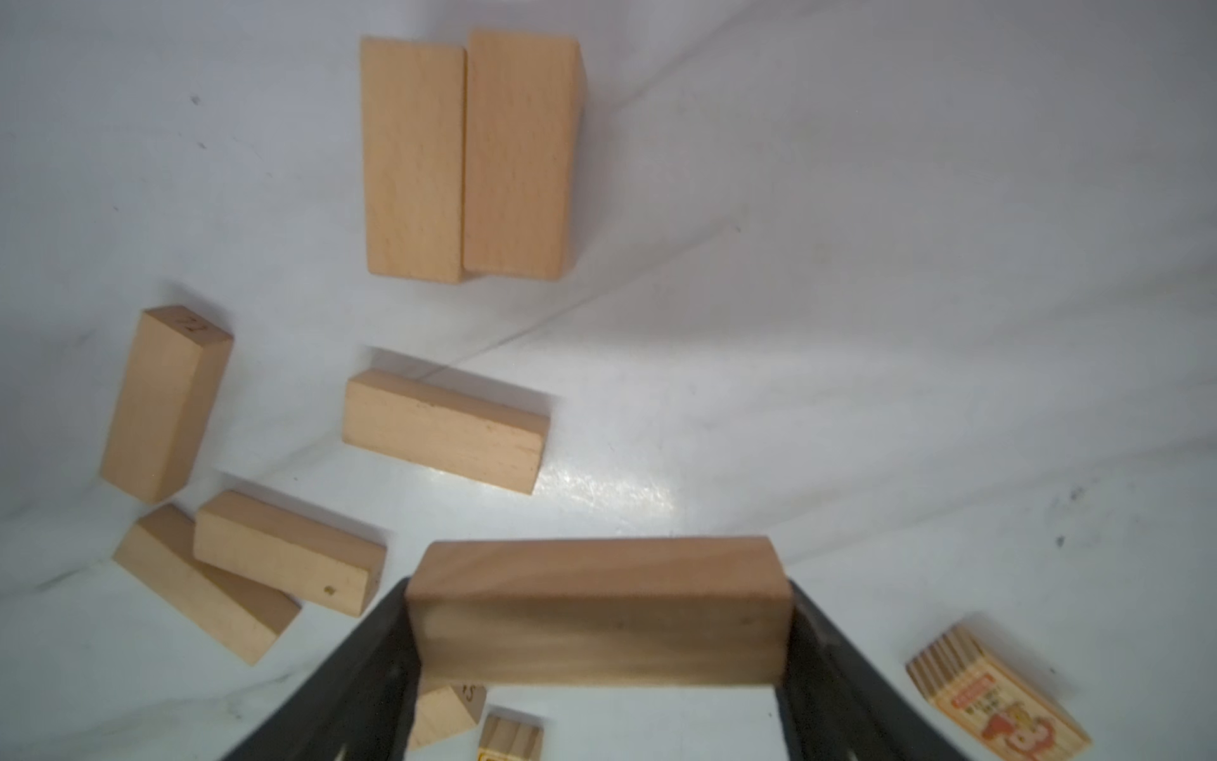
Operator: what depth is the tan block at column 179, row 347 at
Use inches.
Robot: Approximately 6.2 inches.
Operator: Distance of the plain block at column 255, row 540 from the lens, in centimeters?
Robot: Approximately 17.7 centimeters.
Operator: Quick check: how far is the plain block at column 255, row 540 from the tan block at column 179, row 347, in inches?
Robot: Approximately 3.1 inches.
